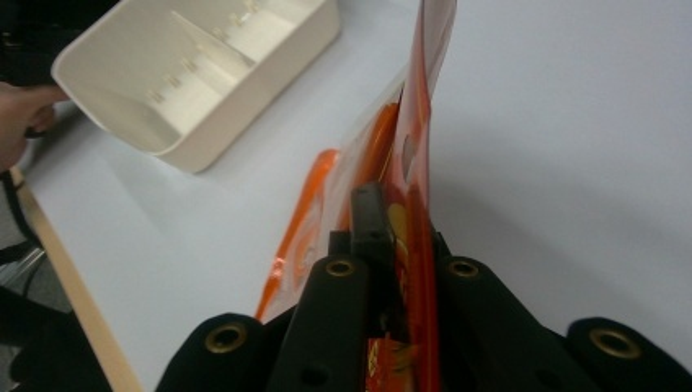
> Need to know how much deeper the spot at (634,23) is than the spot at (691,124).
4.3 cm
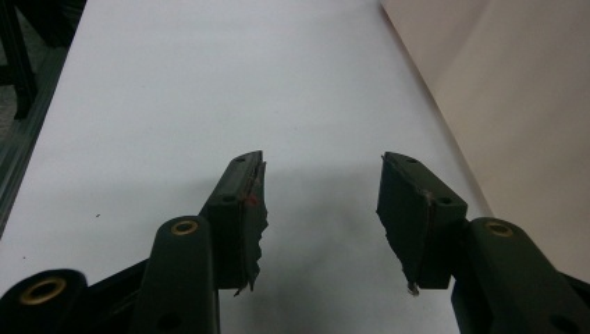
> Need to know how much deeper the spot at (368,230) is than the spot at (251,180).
5.1 cm
